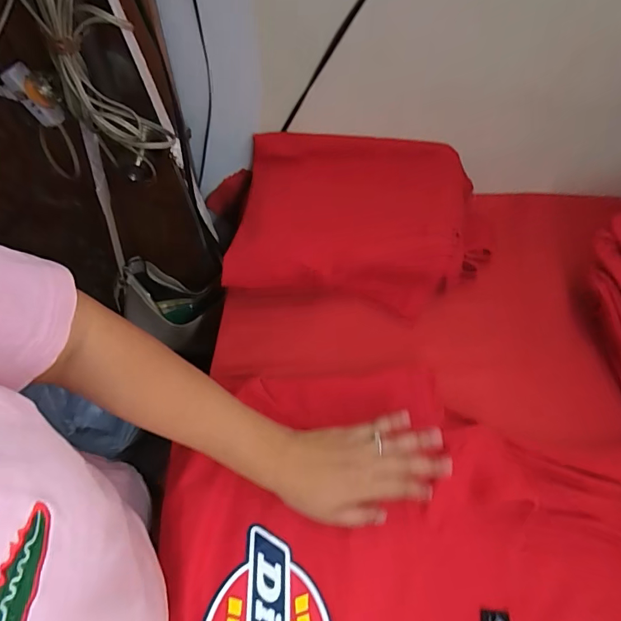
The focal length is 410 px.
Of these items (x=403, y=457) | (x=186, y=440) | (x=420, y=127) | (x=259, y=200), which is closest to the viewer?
(x=186, y=440)

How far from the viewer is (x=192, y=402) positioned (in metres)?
0.382

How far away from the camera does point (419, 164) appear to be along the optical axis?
2.212 ft

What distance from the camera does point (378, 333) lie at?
60.8 cm

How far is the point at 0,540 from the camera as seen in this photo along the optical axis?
18.2cm

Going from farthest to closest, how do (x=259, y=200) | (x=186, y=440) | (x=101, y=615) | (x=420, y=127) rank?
(x=420, y=127)
(x=259, y=200)
(x=186, y=440)
(x=101, y=615)

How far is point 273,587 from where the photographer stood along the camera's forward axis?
1.418ft

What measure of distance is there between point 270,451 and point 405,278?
32.7cm

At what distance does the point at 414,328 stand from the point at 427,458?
21.6cm

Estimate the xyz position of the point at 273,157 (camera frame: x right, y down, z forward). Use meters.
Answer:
(-0.061, -0.252, 0.682)

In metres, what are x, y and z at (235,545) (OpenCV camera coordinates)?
(-0.081, 0.254, 0.447)

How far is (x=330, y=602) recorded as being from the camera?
1.400ft

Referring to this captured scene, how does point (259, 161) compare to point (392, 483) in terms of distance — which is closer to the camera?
point (392, 483)

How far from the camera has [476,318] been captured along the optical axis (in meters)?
0.620

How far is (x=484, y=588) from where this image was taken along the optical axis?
1.395ft

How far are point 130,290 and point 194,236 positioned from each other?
0.162m

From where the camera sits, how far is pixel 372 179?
653 millimetres

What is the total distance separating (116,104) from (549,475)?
2.204 feet

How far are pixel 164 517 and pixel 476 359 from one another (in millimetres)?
449

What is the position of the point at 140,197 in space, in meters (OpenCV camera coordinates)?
(-0.310, -0.206, 0.754)

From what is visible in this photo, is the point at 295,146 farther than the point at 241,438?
Yes

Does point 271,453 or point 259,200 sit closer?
point 271,453

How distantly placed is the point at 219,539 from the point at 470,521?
0.272 meters
